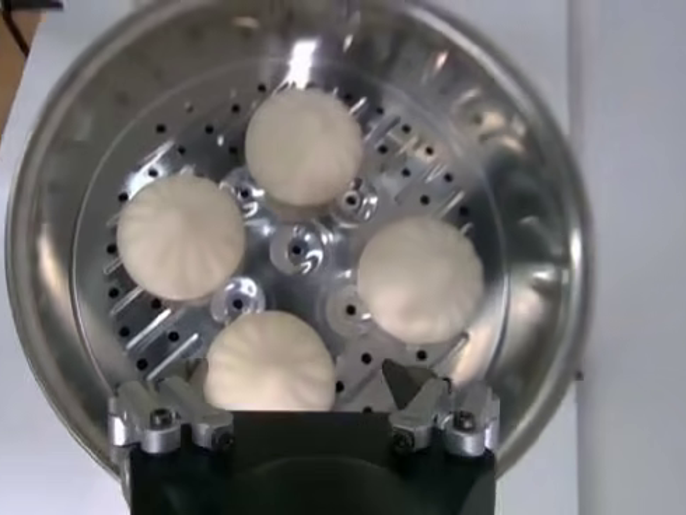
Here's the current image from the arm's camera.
one of the buns real width	3.0 inches
